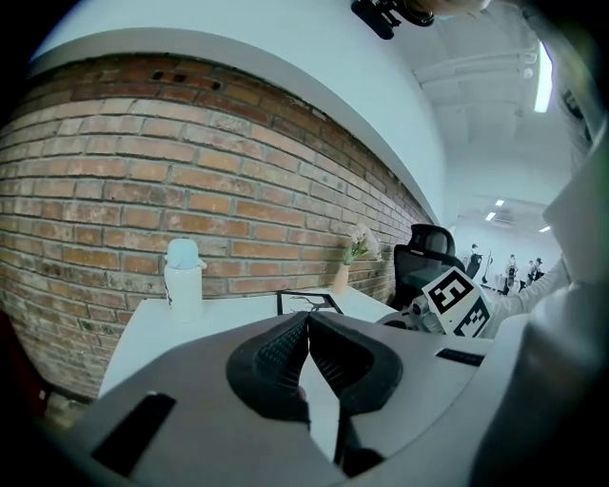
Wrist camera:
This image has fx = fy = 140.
**Camera distance of the spot at pixel (346, 112) in inches? No need to be exact. Number only.**
15

**Camera distance of the spot at pixel (378, 184) in inches? No need to be exact. Number only.**
28

**Camera distance of the spot at pixel (298, 243) in inches? No need to be exact. Number only.**
20

**Camera distance of the spot at pixel (309, 296) in inches? No need to be exact. Number only.**
19

**Camera distance of the spot at pixel (234, 171) in inches? No need to be exact. Number only.**
14

**Camera distance of the spot at pixel (363, 249) in inches? No need to be exact. Number only.**
21

